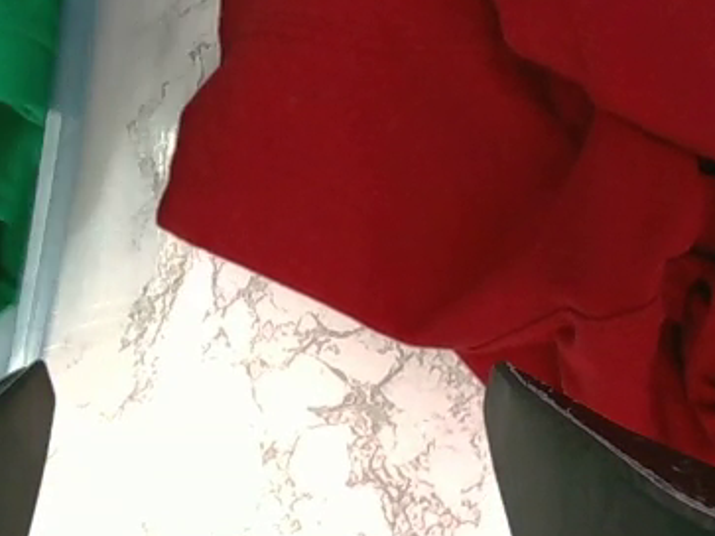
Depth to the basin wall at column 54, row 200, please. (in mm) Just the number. 304
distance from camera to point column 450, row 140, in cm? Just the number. 24
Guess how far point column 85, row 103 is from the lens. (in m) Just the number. 0.30
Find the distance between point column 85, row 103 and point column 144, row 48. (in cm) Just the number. 3
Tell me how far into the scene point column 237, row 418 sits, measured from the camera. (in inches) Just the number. 12
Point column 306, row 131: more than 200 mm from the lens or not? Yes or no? Yes
